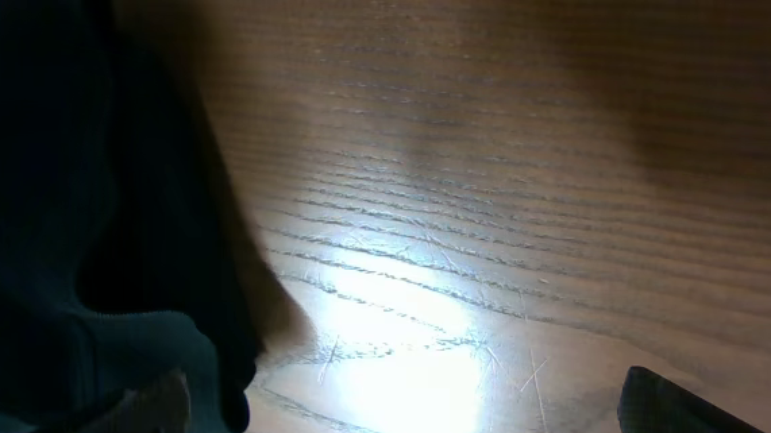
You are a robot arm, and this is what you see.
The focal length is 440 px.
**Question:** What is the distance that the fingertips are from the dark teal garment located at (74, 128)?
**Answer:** Estimated at 16.2 cm.

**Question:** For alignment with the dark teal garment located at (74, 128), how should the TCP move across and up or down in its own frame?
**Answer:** It's 12.5 cm left and 4.2 cm up in the gripper's frame.

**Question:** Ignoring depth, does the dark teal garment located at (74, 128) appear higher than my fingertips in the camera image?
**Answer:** Yes.

